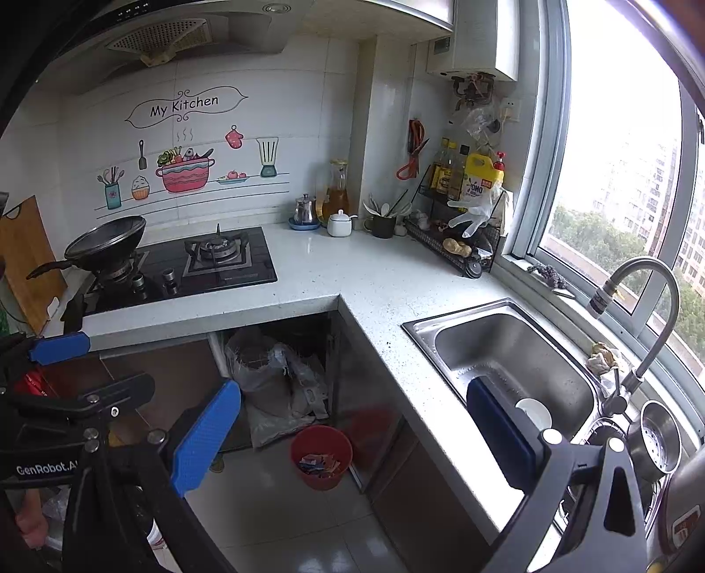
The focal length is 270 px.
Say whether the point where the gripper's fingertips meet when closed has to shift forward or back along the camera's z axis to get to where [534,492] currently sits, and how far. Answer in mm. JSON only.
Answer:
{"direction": "back", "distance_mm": 89}

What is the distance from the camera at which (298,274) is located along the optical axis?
67.1 cm

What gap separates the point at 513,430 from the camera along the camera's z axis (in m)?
0.06

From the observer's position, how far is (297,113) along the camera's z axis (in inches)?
29.66

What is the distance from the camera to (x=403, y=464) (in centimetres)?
45.9

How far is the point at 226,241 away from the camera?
2.384 feet

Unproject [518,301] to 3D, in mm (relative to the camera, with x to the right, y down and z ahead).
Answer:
(475, -3, 670)

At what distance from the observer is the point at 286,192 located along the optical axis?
3.023 feet

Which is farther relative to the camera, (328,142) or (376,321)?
(328,142)

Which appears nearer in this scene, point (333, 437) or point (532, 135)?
point (532, 135)

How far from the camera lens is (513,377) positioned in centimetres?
61.2

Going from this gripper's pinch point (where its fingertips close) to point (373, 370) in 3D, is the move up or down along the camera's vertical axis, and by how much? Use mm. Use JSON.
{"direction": "down", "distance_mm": 96}

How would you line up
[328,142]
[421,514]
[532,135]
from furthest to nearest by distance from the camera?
[328,142] → [532,135] → [421,514]

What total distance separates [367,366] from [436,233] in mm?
564

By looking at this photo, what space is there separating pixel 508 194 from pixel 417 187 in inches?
15.71

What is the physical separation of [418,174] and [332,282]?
564 mm

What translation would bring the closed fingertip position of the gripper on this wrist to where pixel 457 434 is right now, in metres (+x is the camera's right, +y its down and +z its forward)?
(0.144, 0.150, 0.195)

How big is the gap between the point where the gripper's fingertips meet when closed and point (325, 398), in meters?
0.88

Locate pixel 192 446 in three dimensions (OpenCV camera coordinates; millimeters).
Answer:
(-47, 42, 59)

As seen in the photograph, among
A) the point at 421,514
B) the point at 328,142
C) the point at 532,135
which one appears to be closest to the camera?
the point at 421,514

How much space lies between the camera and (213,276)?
0.62 metres

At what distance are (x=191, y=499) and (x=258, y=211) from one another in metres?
1.17

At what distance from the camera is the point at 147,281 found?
56.9 cm

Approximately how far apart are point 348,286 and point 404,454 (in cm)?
40.0

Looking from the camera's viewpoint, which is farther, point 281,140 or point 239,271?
point 281,140

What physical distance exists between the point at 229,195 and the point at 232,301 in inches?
19.87

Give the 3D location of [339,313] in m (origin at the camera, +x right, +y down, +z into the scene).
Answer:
(-0.033, 0.027, 0.651)
